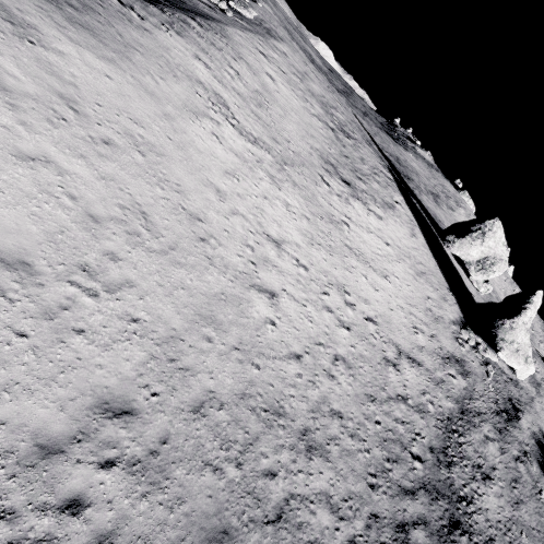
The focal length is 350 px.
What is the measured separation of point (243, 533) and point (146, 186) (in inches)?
428

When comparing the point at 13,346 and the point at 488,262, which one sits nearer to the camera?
the point at 13,346

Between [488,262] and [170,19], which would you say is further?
[488,262]

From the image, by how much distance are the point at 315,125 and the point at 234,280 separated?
19.4 m

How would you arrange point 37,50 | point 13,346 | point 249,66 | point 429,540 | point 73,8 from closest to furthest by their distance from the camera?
point 13,346
point 37,50
point 73,8
point 429,540
point 249,66

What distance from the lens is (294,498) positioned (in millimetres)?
11727

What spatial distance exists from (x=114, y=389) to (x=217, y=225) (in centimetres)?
751

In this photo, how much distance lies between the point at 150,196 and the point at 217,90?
9.73 metres

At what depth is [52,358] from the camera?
26.6ft

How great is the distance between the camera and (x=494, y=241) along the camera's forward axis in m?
38.7

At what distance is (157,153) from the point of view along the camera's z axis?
13312mm

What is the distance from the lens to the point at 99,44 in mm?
13042

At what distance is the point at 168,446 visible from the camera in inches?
369

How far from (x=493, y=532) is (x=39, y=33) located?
2864 centimetres

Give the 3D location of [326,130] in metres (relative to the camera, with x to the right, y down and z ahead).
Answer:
(4.77, -12.44, 29.49)

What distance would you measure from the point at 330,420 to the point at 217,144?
1330cm

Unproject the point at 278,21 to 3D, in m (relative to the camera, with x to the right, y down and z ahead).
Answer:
(0.76, -29.93, 39.34)

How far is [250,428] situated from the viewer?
11.6 meters

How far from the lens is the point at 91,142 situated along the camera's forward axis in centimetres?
1108

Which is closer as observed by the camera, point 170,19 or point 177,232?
point 177,232

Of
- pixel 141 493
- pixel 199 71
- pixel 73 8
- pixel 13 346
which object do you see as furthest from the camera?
pixel 199 71

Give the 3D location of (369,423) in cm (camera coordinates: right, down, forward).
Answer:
(450, 682, 1638)

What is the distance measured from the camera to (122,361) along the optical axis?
939 centimetres
